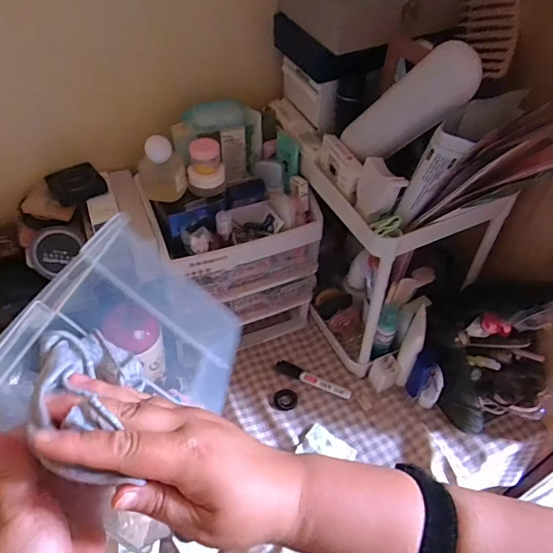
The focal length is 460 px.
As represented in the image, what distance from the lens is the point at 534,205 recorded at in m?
0.571

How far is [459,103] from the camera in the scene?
453 mm

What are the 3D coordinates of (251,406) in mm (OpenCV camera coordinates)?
(-39, 201, 706)

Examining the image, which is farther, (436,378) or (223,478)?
(436,378)

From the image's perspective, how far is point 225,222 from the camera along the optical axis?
1.937 ft

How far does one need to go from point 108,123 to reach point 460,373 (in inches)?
25.03

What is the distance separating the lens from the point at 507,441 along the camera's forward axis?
68.1 cm

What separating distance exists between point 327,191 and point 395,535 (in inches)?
16.57

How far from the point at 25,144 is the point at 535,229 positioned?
2.287ft

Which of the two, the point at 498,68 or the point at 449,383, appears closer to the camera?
the point at 498,68

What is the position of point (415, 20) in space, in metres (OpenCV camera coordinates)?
(0.166, -0.306, 0.547)

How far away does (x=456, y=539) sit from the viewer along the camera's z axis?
0.274m

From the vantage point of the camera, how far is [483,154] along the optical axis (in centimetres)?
43.5

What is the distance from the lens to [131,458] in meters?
0.232

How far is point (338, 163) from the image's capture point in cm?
56.5

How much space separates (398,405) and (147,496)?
53.3cm

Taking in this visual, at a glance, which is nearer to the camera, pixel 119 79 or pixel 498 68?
pixel 498 68

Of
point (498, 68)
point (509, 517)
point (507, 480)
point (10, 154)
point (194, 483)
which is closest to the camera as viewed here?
point (194, 483)

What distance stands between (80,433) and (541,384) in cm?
65.3

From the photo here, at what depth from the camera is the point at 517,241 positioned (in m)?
0.605

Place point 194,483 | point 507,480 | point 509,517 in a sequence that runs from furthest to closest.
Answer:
point 507,480 > point 509,517 > point 194,483

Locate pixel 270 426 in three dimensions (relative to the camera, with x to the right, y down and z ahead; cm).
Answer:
(-0.9, 22.6, 68.9)

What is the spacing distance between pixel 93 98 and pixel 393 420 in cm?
65.8
